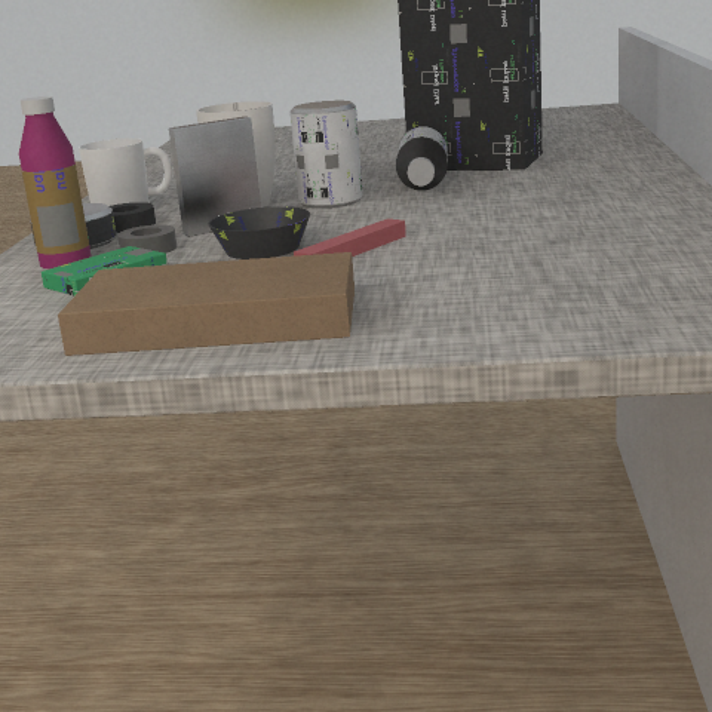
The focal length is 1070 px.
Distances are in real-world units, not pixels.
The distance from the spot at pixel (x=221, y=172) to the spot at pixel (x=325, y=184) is 12.5 centimeters.
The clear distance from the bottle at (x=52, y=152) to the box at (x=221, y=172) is 10.5 centimeters.
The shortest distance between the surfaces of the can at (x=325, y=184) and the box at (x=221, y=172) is 6.6 centimeters.
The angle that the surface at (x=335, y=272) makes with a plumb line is 90 degrees.
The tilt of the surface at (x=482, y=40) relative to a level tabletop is 90 degrees.
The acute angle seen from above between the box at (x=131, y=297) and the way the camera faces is 87 degrees.
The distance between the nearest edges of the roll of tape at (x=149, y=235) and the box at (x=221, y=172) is 2.5 centimeters.
